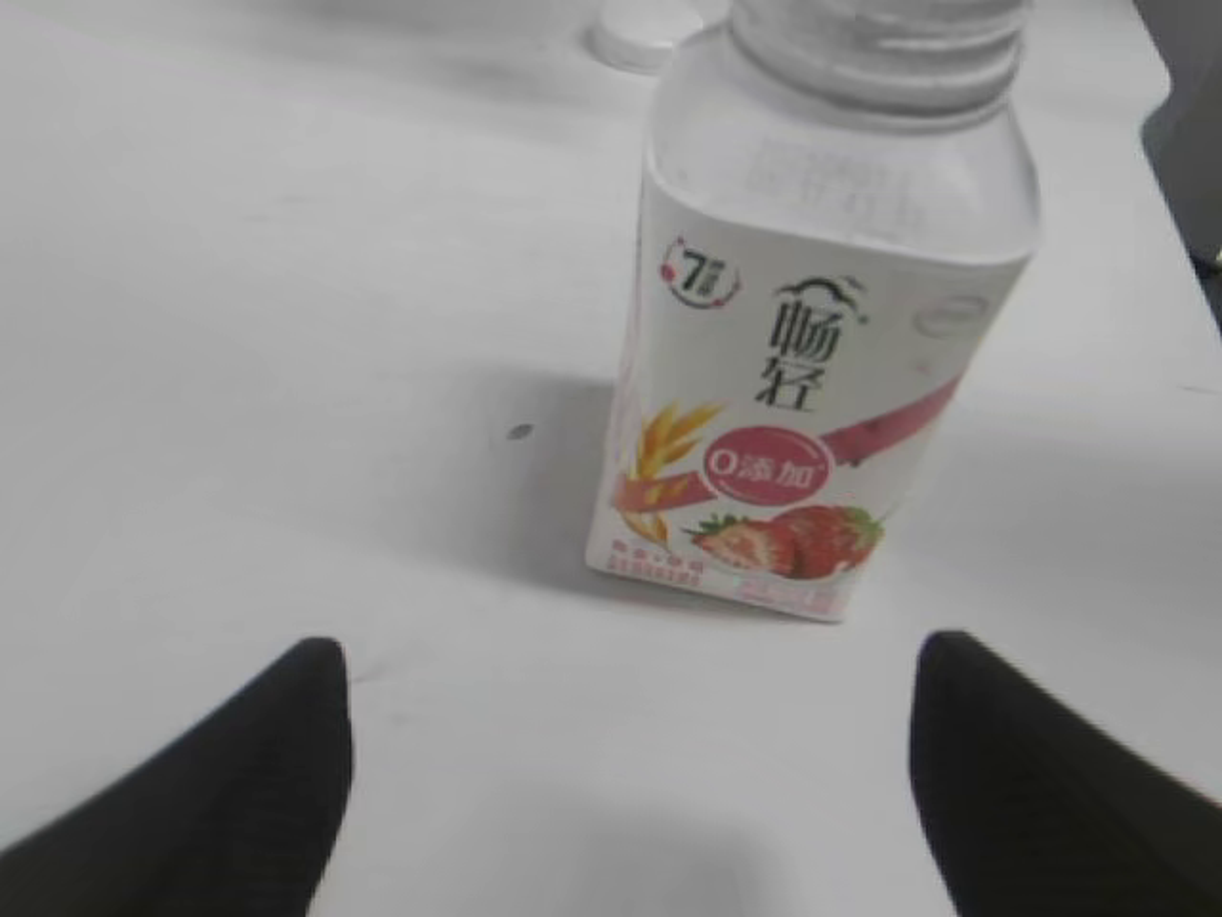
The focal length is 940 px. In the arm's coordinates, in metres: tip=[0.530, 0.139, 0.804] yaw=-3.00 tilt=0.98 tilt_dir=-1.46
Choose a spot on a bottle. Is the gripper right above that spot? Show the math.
Bottle: at (823, 325)
Spot straight below the gripper: (612, 799)
Gap right in the picture ≈ 0.024 m
Gap up in the picture ≈ 0.044 m
Picture right, in the arm's axes = (cos(yaw), sin(yaw)) = (cos(-3.00), sin(-3.00)) = (-0.990, -0.141)
Picture up, in the arm's axes = (-sin(yaw), cos(yaw)) = (0.141, -0.990)
Move = gap right * picture right + gap up * picture up = 0.024 * (-0.990, -0.141) + 0.044 * (0.141, -0.990) = (-0.018, -0.047) m
New position = tip + move = (0.530, 0.139) + (-0.018, -0.047) = (0.512, 0.092) m
Length of the move = sqrt((-0.018)^2 + (-0.047)^2) = 0.050 m
Lined up (within 0.02 m)? 0.050 >= 0.02, so no
